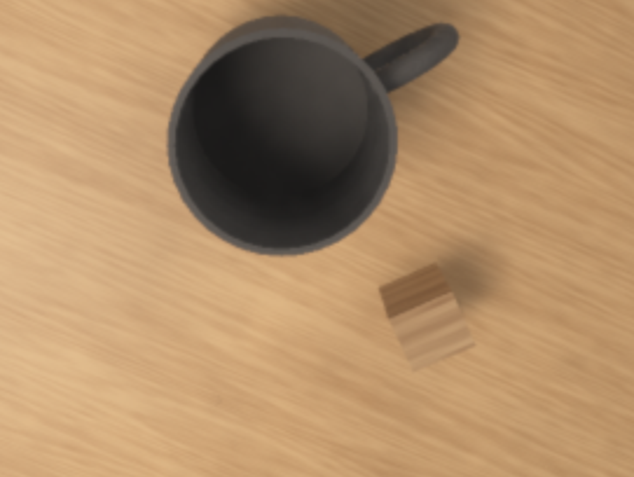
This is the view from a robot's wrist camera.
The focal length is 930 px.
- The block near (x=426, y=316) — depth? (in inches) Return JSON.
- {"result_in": 16.2}
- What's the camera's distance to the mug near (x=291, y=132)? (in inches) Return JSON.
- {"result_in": 16.6}
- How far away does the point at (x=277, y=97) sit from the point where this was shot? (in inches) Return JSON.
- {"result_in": 16.5}
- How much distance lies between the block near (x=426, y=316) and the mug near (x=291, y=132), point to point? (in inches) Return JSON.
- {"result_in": 4.0}
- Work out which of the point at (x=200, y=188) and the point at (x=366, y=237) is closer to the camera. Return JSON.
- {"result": "point at (x=200, y=188)"}
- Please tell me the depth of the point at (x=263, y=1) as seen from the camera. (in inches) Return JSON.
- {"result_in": 16.1}
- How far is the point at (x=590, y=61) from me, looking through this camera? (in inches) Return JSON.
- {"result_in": 16.7}
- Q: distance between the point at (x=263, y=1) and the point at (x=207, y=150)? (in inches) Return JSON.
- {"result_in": 2.8}
